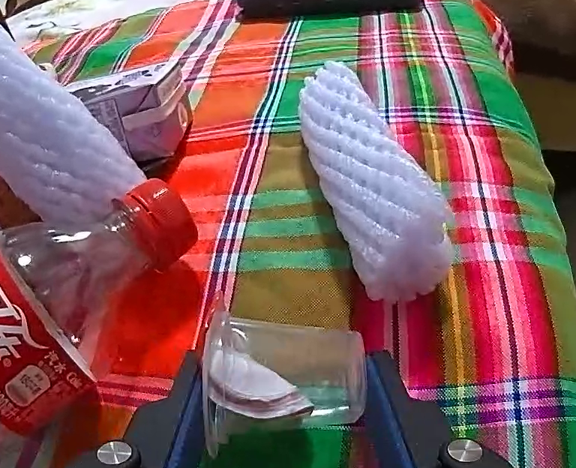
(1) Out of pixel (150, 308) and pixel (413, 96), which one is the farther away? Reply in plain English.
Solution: Probably pixel (413, 96).
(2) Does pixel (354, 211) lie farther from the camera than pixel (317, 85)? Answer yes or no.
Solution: No.
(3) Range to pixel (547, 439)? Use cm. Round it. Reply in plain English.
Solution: Roughly 10 centimeters.
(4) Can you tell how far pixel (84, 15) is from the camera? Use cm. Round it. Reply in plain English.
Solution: 63 centimeters or so.
